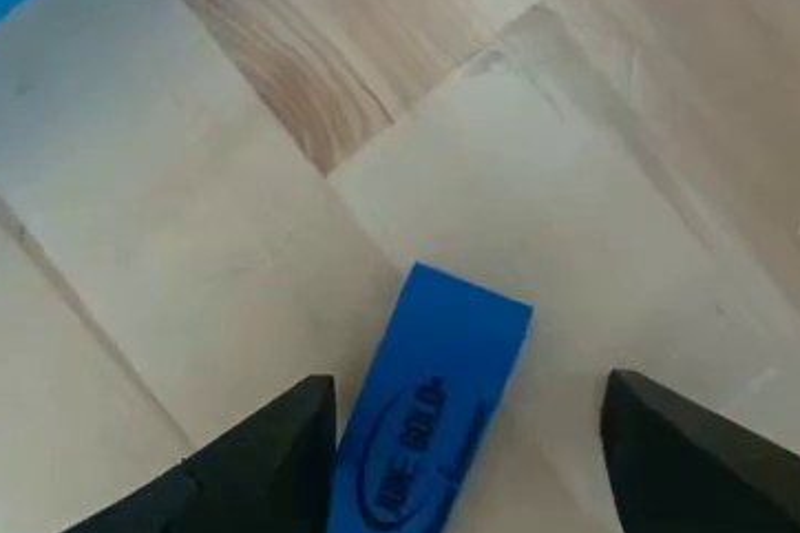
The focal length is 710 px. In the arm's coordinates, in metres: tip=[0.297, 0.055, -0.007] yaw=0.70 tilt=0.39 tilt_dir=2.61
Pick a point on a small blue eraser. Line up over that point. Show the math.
Small blue eraser: pixel (427, 432)
Where the gripper would land: (470, 403)
Error right in the picture ~ -0.006 m
Error up in the picture ~ -0.004 m
Picture right, in the arm's axes = (cos(yaw), sin(yaw)) = (cos(0.70), sin(0.70)) = (0.765, 0.644)
Picture up, in the arm's axes = (-sin(yaw), cos(yaw)) = (-0.644, 0.765)
Move = error right * picture right + error up * picture up = -0.006 * (0.765, 0.644) + (-0.004) * (-0.644, 0.765) = (-0.002, -0.007) m
New position = tip + move = (0.297, 0.055) + (-0.002, -0.007) = (0.295, 0.048) m
Length of the move = sqrt((-0.002)**2 + (-0.007)**2) = 0.007 m
Lined up before the move (within 0.02 m)? 0.007 < 0.02, so yes
